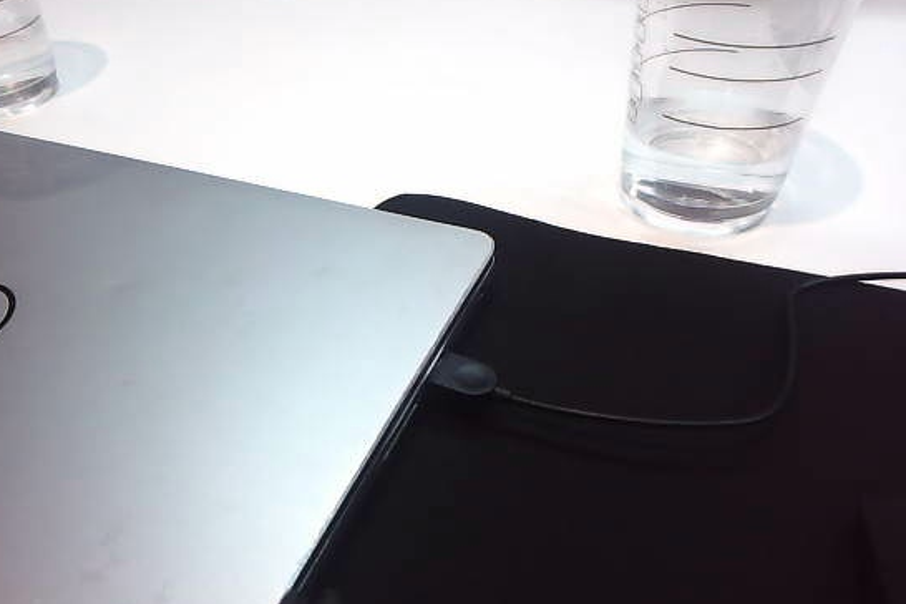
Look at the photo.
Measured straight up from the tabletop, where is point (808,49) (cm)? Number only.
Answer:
8.0
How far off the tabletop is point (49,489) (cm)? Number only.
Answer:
2.3
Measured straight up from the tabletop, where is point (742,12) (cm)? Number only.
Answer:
9.3
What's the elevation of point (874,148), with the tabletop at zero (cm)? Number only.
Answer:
0.0
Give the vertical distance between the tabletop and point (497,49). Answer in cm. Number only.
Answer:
0.0
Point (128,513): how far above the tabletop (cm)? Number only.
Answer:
2.3
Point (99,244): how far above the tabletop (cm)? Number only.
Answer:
2.4
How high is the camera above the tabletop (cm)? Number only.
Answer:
19.0
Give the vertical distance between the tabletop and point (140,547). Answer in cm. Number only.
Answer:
2.3
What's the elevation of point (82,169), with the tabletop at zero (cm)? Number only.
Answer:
2.5
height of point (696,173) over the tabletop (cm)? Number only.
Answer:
2.8
